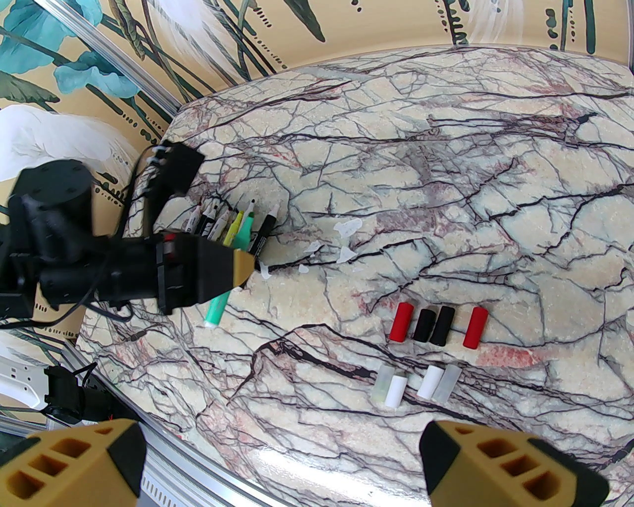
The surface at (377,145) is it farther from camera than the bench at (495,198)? yes
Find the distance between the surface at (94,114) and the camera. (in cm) 70 cm
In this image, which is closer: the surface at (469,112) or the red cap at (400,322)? the red cap at (400,322)
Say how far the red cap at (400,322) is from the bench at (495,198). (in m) 0.18 m
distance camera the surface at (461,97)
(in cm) 38 cm
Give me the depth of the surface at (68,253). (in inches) 8 in
